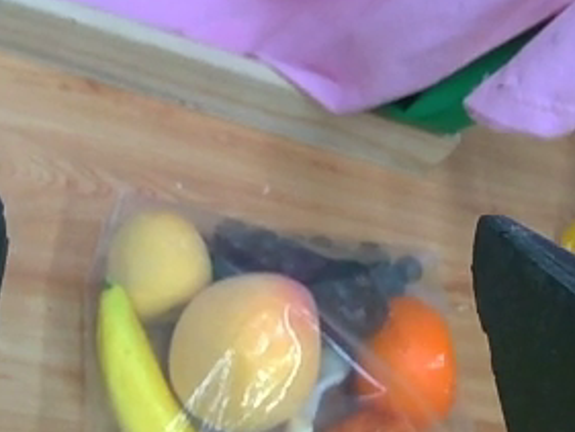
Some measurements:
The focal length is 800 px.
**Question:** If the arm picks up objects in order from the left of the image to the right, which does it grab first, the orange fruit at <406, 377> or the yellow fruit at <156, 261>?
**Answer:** the yellow fruit

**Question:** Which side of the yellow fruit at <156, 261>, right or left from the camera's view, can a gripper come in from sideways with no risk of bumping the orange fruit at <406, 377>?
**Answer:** left

